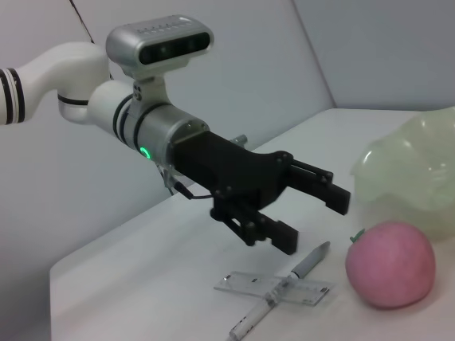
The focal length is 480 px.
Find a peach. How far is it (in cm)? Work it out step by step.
Location: (390, 266)
Edge pixels: (349, 280), (434, 250)
Apparent span = √((434 - 349)² + (280 - 250)²) = 90 px
Actual span ≈ 6.6 cm
Distance = focal length × actual span / apparent span = 480 × 6.6 / 90 = 35.2 cm
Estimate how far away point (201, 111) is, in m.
0.90
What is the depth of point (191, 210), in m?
0.77
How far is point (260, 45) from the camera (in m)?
0.92
